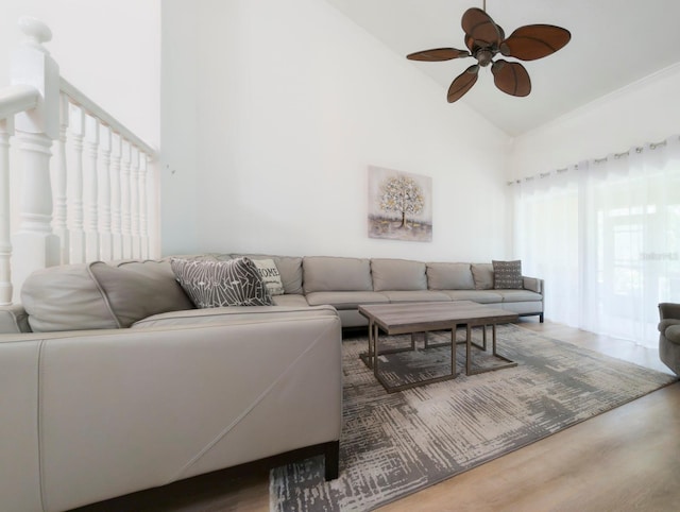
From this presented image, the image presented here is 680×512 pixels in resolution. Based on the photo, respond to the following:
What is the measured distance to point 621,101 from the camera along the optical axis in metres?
2.72

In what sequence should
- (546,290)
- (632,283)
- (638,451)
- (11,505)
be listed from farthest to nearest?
(546,290), (632,283), (638,451), (11,505)

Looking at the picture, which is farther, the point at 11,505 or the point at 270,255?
the point at 270,255

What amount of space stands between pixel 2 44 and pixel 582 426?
4.90 meters

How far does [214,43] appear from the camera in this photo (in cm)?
256

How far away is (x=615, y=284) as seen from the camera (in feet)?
8.82

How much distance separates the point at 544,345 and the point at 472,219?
218 cm

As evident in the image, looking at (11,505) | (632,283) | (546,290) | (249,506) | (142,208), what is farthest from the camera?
(546,290)

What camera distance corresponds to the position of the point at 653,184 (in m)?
2.42

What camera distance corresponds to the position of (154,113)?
209 cm

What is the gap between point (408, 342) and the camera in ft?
7.63

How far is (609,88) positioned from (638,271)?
2.08 meters

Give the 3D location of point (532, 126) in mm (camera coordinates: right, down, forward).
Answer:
(2952, -1976, 3646)

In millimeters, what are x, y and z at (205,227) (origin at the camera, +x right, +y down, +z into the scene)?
(-1472, -308, 2609)

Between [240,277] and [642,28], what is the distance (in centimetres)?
388

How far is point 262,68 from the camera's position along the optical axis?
274cm

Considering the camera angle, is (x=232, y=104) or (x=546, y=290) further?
(x=546, y=290)

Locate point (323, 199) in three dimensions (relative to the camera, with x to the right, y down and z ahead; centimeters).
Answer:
(-21, -73, 306)

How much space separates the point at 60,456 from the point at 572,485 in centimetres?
163

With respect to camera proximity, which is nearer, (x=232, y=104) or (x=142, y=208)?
(x=142, y=208)

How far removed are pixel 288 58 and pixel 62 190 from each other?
2.76 m

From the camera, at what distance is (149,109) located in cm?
209

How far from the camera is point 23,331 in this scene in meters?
0.71
